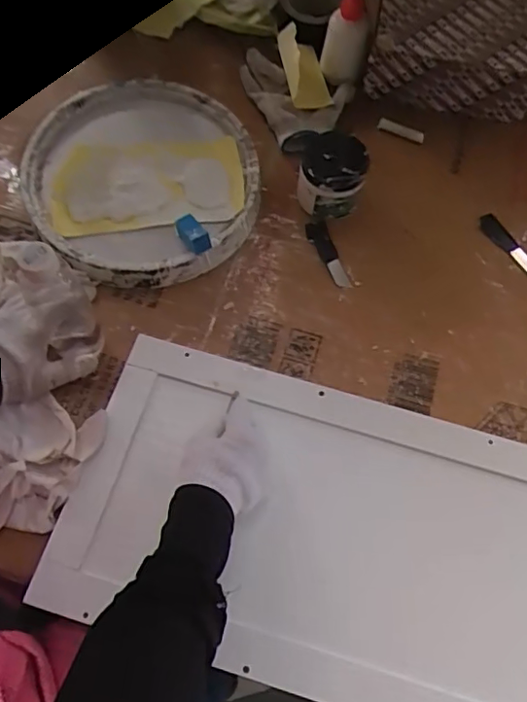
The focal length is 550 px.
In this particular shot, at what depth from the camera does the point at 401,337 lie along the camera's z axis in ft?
2.113

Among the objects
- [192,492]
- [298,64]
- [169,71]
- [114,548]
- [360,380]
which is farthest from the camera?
[169,71]

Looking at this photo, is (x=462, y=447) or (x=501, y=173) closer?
(x=462, y=447)

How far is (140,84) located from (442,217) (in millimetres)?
474

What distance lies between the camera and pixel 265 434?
0.598m

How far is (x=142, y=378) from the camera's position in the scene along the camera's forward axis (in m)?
0.623

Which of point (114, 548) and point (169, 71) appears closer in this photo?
point (114, 548)

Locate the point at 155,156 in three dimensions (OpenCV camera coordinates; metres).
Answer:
(-0.149, -0.268, 0.760)

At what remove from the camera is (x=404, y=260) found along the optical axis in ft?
2.251

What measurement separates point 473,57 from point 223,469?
0.541 m

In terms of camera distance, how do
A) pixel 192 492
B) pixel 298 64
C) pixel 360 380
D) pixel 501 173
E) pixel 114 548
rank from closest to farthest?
1. pixel 192 492
2. pixel 114 548
3. pixel 360 380
4. pixel 501 173
5. pixel 298 64

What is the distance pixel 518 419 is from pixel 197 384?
359 millimetres

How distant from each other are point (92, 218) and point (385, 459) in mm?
465

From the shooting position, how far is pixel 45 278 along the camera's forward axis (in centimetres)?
50.5

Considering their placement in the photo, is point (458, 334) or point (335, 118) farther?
point (335, 118)

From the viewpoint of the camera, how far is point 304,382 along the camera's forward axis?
621mm

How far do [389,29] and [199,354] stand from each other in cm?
44.6

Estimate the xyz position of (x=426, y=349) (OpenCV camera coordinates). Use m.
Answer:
(0.190, -0.002, 0.644)

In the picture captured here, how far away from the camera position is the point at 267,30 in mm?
860

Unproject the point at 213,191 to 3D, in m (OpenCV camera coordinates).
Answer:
(-0.065, -0.207, 0.717)

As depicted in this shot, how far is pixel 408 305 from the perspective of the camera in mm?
657

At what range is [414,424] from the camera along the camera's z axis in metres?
0.608

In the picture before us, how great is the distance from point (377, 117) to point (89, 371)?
0.511m
